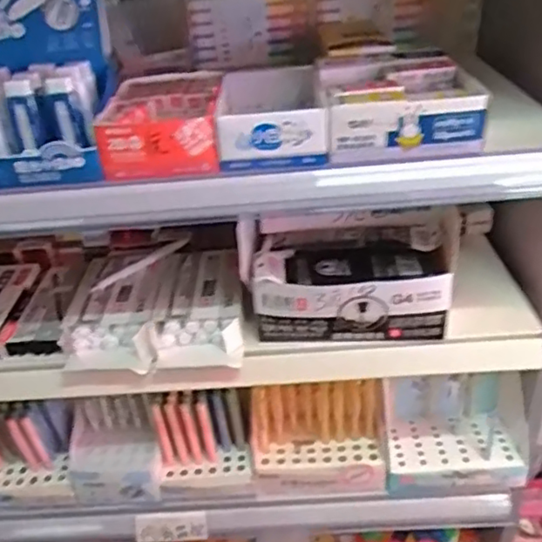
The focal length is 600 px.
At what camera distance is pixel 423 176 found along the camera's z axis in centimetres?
51.8

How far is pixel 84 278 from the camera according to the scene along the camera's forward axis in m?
0.69

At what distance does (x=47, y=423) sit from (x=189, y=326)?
26.9cm

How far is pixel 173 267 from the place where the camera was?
2.271 feet

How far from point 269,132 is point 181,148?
0.242 ft

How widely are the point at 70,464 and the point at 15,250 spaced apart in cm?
27.8

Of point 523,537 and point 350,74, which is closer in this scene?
point 350,74

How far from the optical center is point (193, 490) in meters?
0.75

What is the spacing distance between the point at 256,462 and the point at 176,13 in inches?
21.89

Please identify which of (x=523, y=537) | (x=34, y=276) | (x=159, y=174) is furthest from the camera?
(x=523, y=537)

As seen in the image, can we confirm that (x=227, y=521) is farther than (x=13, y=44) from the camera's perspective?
Yes

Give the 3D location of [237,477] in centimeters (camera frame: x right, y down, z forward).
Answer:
(-4.2, 25.8, 74.7)

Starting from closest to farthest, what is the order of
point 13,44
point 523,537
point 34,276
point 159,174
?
point 159,174 → point 13,44 → point 34,276 → point 523,537

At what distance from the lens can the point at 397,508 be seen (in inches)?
29.47

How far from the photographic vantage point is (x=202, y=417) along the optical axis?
28.63 inches

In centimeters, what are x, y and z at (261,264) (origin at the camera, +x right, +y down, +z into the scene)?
(-0.9, -0.7, 60.8)

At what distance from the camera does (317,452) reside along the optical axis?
75.5 cm

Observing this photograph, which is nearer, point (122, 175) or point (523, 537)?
point (122, 175)

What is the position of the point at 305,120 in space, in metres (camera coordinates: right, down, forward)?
(0.028, -0.121, 0.483)

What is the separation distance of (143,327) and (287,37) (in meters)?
0.41

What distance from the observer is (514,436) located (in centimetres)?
75.4

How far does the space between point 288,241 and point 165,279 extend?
0.495 ft

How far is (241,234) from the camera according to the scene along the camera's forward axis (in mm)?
581
